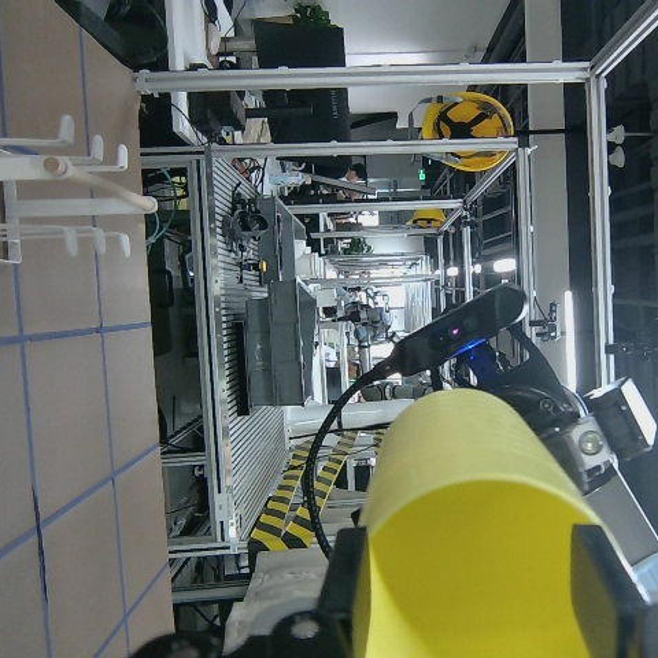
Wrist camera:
From the fingertips, the distance to the cup near 473,533 comes to 2.5 cm.
